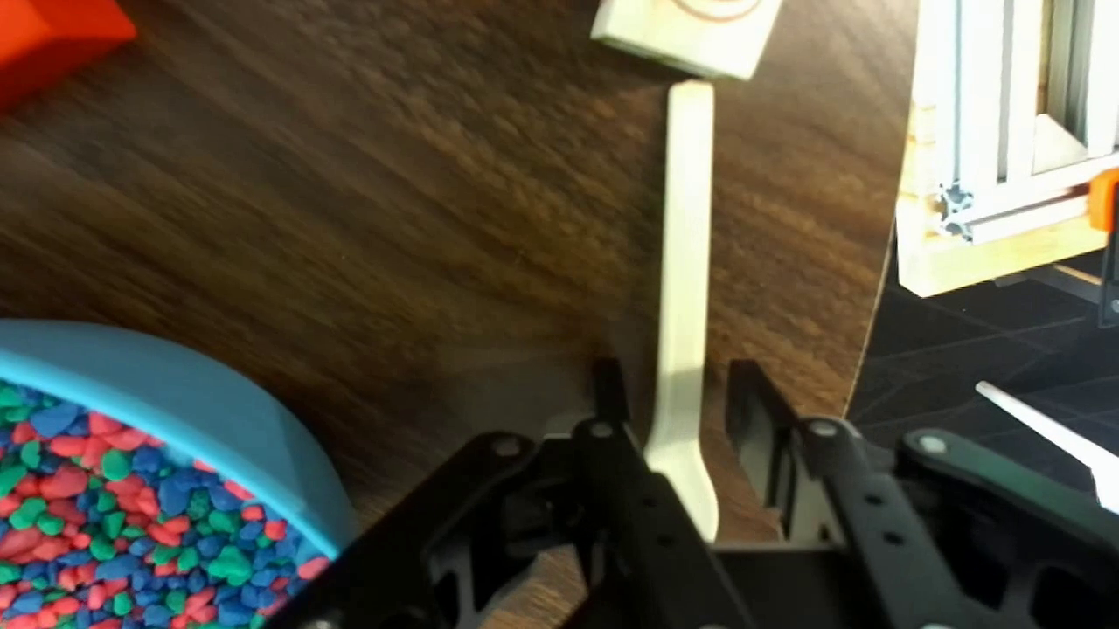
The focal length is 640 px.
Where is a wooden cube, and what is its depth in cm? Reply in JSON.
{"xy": [691, 30], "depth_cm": 11.6}
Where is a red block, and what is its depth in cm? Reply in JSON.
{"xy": [57, 44], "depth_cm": 11.2}
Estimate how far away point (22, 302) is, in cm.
15.1
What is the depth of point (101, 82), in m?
0.136
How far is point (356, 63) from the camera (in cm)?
13.9
